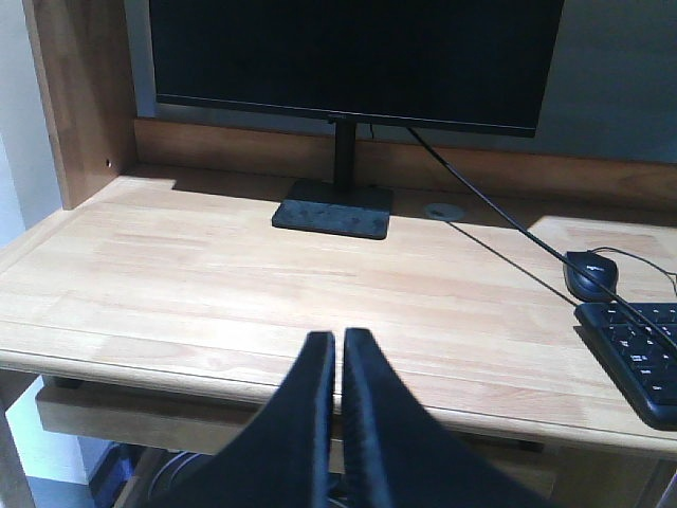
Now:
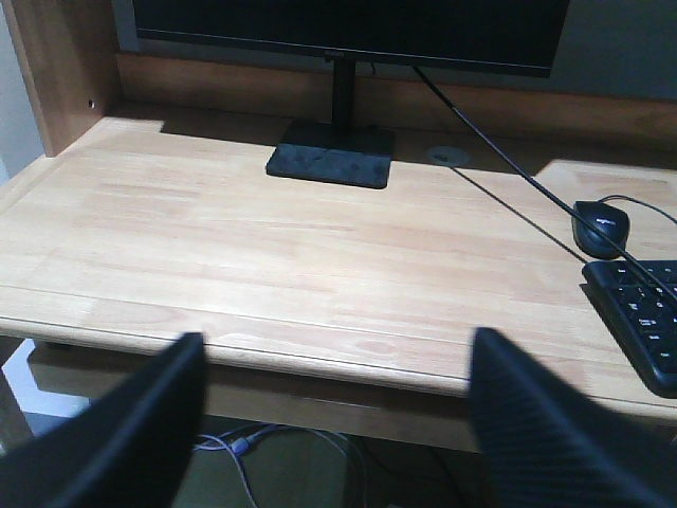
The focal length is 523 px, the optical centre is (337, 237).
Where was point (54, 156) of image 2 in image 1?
[71, 209]
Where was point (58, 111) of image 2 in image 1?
[78, 168]
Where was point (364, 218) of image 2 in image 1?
[365, 265]
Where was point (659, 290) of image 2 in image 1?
[649, 329]
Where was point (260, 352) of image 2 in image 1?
[265, 386]
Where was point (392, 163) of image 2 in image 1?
[391, 217]
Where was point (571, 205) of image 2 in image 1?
[563, 254]
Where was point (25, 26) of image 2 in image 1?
[55, 90]
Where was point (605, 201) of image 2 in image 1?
[594, 252]
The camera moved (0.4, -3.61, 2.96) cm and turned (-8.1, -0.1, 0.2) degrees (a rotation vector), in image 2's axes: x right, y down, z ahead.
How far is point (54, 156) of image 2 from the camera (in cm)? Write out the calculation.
Match in image 1: (71, 209)
Lens distortion: small
Without the rotation = (71, 209) rotated by (8.1, 0.1, -0.2) degrees = (67, 135)
Parallax in y = 135 − 156 = -21 px
Pixels from centre = 135 − 237 = -102 px
Depth = (focal length × move down − pixels from centre × move ahead) ÷ parallax = (523 × (-3.61) − (-102) × 2.96) ÷ (-21) = (-1888.03 − (-301.92)) ÷ (-21) = -1586.11 ÷ (-21) = 75.5 cm
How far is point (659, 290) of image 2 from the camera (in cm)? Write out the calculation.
Match in image 1: (649, 329)
Lens distortion: small
Without the rotation = (649, 329) rotated by (8.1, 0.1, -0.2) degrees = (646, 253)
Parallax in y = 253 − 290 = -37 px
Pixels from centre = 253 − 237 = 16 px
Depth = (focal length × move down − pixels from centre × move ahead) ÷ parallax = (523 × (-3.61) − 16 × 2.96) ÷ (-37) = (-1888.03 − 47.36) ÷ (-37) = -1935.39 ÷ (-37) = 52.3 cm
